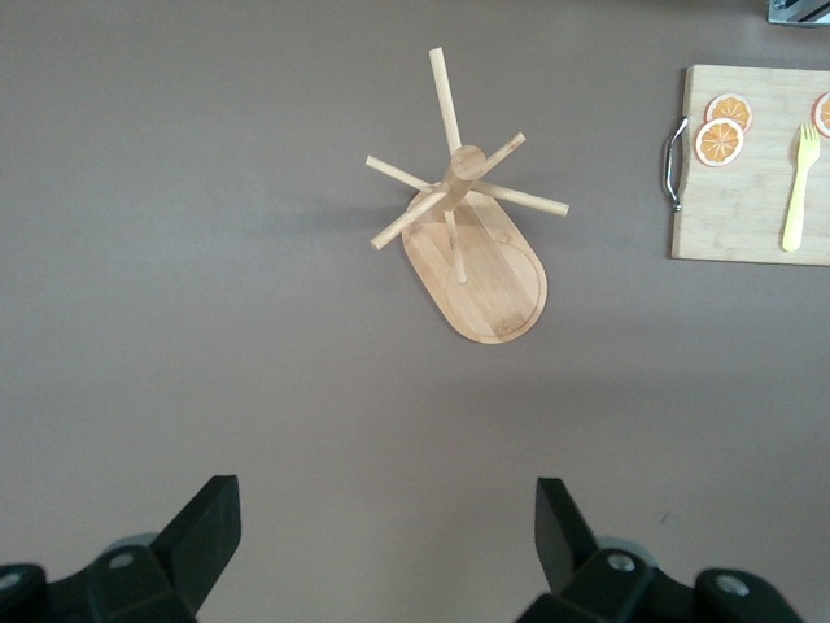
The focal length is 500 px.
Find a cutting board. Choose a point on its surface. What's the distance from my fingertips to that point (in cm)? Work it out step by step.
Where the fingertips would meet: pixel (387, 507), depth: about 16.4 cm
Cutting board: pixel (730, 219), depth: about 63.3 cm
Forward = object depth - fingertip depth = 63.3 - 16.4 = 46.9 cm
Right of the fingertips: about 40.6 cm
Down from the fingertips: about -18.5 cm
Straight-line distance = sqrt(forward^2 + right^2 + down^2) = sqrt(46.9^2 + 40.6^2 + (-18.5)^2) = 64.7 cm
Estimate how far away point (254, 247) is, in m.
0.63
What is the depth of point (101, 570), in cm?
10.3
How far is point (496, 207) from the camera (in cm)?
62.5
